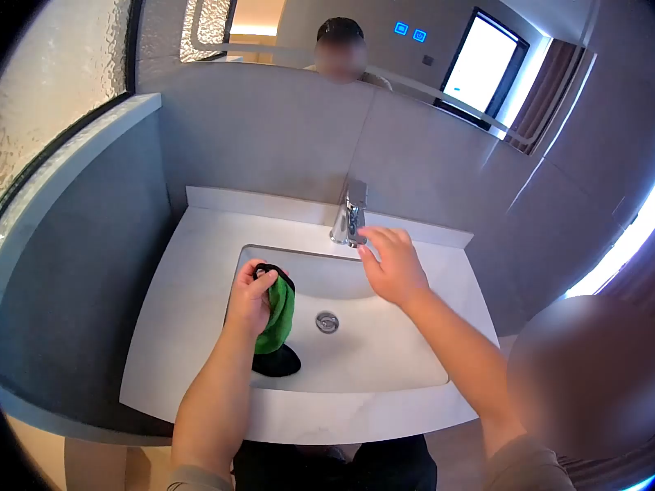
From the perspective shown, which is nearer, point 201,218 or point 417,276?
point 417,276

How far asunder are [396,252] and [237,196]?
394 millimetres

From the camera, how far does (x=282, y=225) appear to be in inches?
23.56

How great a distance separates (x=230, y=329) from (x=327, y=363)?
23.1 centimetres

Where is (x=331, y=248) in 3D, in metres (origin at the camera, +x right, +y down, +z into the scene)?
(0.009, 0.006, 0.620)

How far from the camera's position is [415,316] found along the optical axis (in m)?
0.328

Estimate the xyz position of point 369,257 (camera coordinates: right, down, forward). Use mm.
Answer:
(62, 18, 369)

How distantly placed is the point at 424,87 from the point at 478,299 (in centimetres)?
51.6

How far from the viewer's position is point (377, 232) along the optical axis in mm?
380

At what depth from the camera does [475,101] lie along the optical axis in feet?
5.793

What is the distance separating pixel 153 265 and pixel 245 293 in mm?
255

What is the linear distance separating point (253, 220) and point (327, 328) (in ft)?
1.043

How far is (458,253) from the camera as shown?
0.665 m

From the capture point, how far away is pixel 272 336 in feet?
1.418

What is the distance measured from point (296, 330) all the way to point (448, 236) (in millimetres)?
495

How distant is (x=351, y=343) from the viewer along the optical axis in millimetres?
532

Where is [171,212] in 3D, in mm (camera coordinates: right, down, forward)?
(-374, -78, 514)

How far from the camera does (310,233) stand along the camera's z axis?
1.999ft

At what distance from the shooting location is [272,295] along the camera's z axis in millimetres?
410
